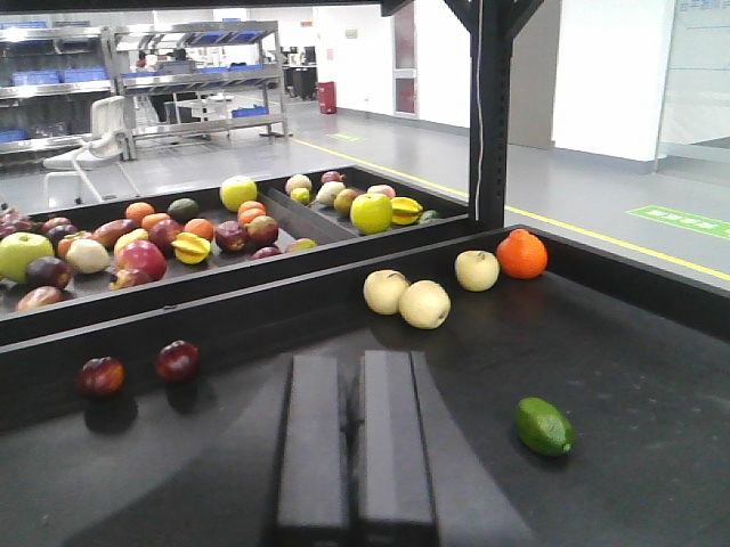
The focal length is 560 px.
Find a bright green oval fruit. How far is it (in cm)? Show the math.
Location: (545, 430)
Endpoints: (525, 444), (559, 410)
Span in pixels = √((559 - 525)² + (444 - 410)²) = 48 px
True span ≈ 5.4 cm
Depth = focal length · true span / span in pixels = 560 · 5.4 / 48 = 63.0 cm
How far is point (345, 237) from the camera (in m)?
1.306
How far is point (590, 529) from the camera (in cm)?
54.3
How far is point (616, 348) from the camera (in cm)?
84.9
